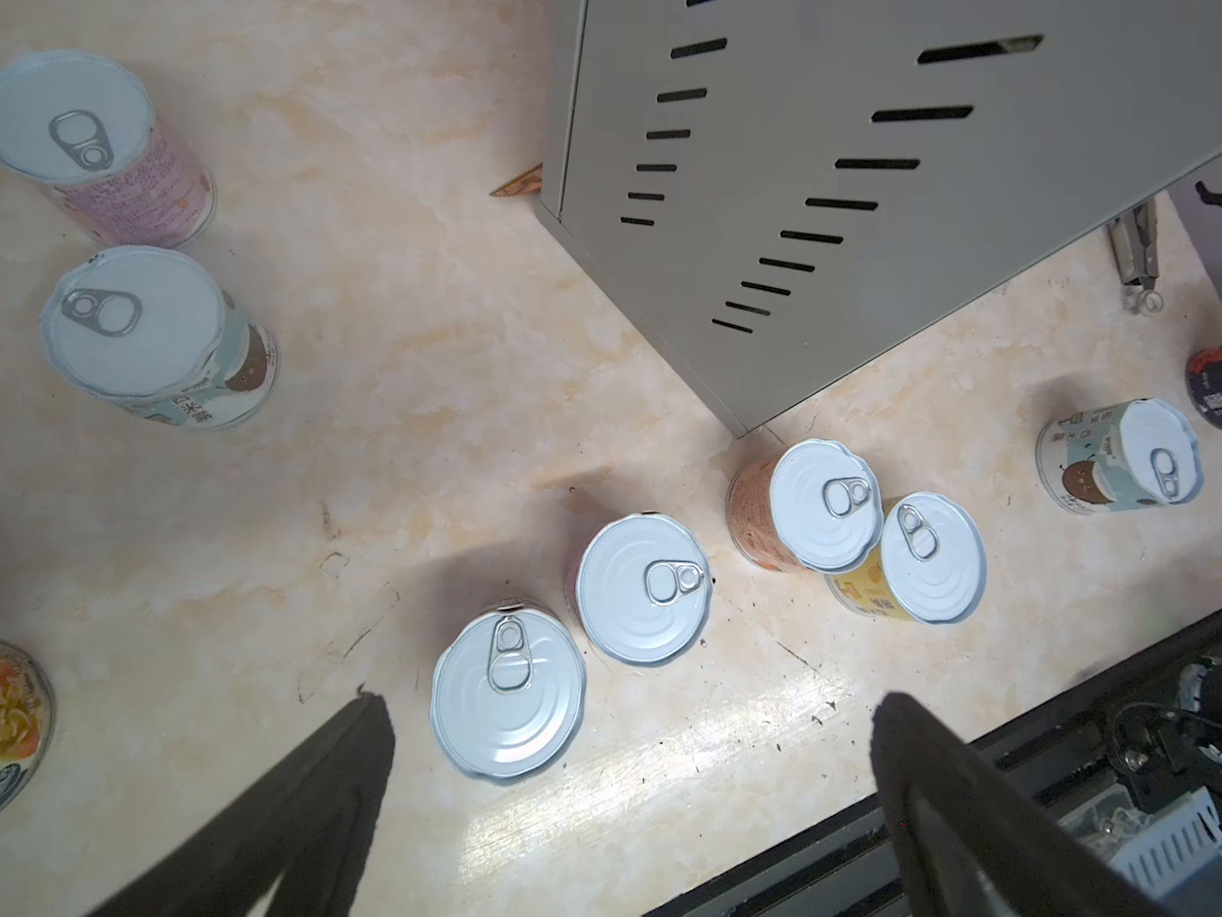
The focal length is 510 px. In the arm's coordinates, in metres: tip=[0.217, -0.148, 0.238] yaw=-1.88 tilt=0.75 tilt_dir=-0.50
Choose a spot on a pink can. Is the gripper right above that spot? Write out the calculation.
Pink can: at (70, 125)
Where the gripper would land: (560, 641)
Offset right in the picture ≈ -0.256 m
Offset up in the picture ≈ 0.236 m
Picture right, in the arm's axes = (cos(yaw), sin(yaw)) = (cos(-1.88), sin(-1.88)) = (-0.304, -0.953)
Picture up, in the arm's axes = (-sin(yaw), cos(yaw)) = (0.953, -0.304)
Move = offset right · picture right + offset up · picture up = -0.256 · (-0.304, -0.953) + 0.236 · (0.953, -0.304) = (0.303, 0.172) m
Target = tip + move = (0.217, -0.148) + (0.303, 0.172) = (0.520, 0.024) m
Distance to move = √(0.303² + 0.172²) = 0.348 m
Lined up (within 0.02 m)? 0.348 ≥ 0.02, so no
